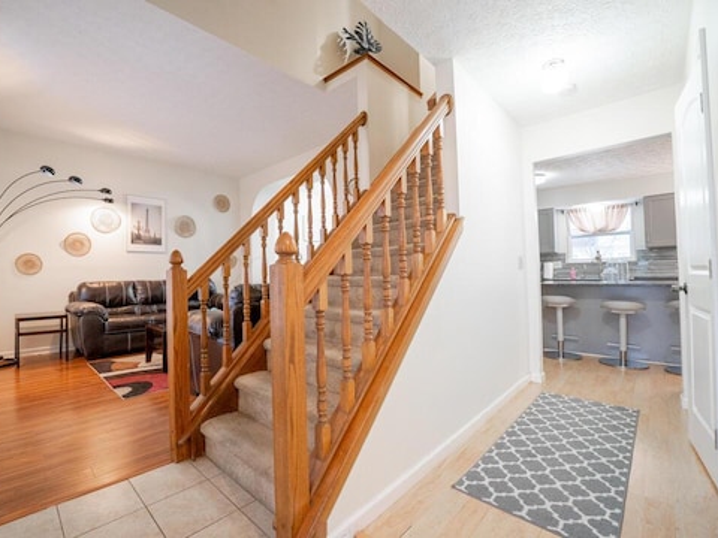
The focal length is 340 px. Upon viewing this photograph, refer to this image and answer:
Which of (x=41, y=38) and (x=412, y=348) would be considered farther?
(x=41, y=38)

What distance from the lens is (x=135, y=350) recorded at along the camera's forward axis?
4.16 meters

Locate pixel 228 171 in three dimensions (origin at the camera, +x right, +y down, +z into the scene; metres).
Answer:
(-2.50, -1.83, 6.03)

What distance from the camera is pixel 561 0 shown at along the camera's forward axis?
6.26ft

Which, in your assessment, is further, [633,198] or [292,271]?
[633,198]

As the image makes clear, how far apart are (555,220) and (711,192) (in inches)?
173

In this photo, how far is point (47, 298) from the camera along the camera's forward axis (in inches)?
164

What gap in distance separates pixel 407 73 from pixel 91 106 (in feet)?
12.9

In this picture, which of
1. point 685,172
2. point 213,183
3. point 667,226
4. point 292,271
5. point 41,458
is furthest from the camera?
point 213,183

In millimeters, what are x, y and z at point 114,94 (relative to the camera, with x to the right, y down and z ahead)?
(-2581, -1828, 3200)

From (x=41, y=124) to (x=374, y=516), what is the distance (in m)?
5.50

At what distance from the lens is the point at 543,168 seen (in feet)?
15.6

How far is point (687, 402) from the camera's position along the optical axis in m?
2.74

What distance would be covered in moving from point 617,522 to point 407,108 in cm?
357

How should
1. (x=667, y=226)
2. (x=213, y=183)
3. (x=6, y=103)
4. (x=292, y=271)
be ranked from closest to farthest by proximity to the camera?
(x=292, y=271) → (x=6, y=103) → (x=667, y=226) → (x=213, y=183)

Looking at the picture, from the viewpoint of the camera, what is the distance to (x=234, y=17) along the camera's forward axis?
2.80 m

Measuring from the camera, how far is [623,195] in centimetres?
535

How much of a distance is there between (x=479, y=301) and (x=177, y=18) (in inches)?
122

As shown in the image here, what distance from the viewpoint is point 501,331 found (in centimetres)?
286

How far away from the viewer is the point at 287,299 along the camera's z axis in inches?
45.4

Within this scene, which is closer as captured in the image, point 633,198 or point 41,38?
point 41,38

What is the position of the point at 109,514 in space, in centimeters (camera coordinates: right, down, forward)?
(-111, 109, 134)

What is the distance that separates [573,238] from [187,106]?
5.97 meters
